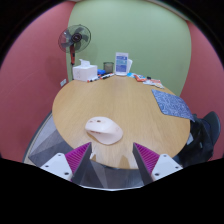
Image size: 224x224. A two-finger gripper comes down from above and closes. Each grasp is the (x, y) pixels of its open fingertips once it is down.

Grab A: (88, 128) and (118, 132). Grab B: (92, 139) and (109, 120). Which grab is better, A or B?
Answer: B

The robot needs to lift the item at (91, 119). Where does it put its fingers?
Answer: [[101, 145], [120, 125]]

